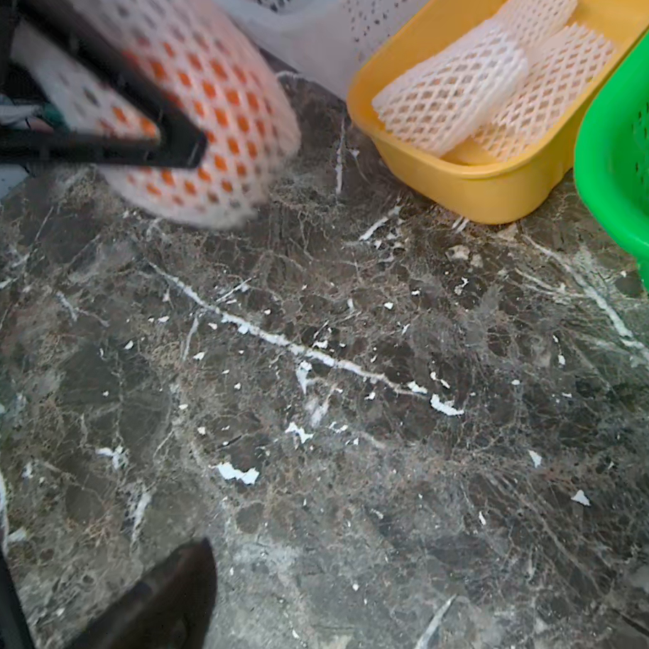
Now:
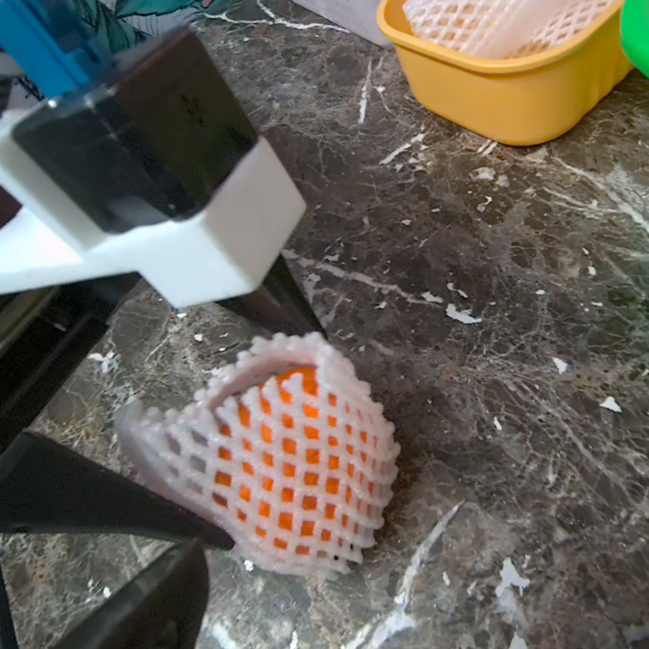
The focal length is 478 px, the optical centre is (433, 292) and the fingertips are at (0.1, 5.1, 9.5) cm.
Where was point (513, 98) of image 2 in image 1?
[482, 191]
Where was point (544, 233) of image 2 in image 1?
[518, 319]
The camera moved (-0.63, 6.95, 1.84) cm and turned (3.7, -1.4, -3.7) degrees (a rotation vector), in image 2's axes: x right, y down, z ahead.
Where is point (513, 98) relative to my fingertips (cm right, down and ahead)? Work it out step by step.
Match in image 1: (482, 191)
Lens distortion: small
Corrected for the turn = (482, 191) rotated by (-3.7, 1.4, 3.7) degrees = (499, 226)
Disparity in y = 226 - 98 = 128 px
Pixels from centre = 226 - 292 = -66 px
Depth = (focal length * move down - pixels from centre * move ahead) / disparity = (478 * 6.95 - (-66) * 1.84) / 128 = (3322.1 - (-121.44)) / 128 = 3443.54 / 128 = 26.9 cm
Right of the camera ≈ 4.5 cm
Down from the camera ≈ -10.2 cm
From the fingertips = (right, down, depth) - fingertips = (4.5, -10.2, 26.9) - (0.1, 5.1, 9.5) = (4.4, -15.3, 17.4) cm
Between the fingers? no
